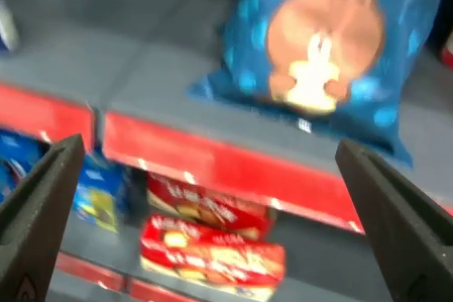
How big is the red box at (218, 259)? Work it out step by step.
True size ~ 23.6 cm
Edges: (140, 239), (283, 276)
Size in pixels = sqrt((283 - 140)**2 + (276 - 239)**2) = 148 px
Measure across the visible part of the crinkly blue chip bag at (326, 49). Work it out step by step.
True size ~ 15.3 cm
Edges: (224, 30), (412, 66)
Size in pixels = sqrt((412 - 224)**2 + (66 - 30)**2) = 191 px
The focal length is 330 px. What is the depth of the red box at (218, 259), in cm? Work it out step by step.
Depth = focal length * true size / size in pixels = 330 * 23.6 / 148 = 52.6 cm
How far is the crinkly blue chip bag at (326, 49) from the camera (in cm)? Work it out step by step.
Depth = focal length * true size / size in pixels = 330 * 15.3 / 191 = 26.4 cm
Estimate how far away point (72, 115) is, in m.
0.31
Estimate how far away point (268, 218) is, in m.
0.59
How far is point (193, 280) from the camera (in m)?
0.59
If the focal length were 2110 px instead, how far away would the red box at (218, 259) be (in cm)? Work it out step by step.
Depth = focal length * true size / size in pixels = 2110 * 23.6 / 148 = 336.5 cm
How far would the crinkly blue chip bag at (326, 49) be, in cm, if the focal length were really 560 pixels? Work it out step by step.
Depth = focal length * true size / size in pixels = 560 * 15.3 / 191 = 44.9 cm
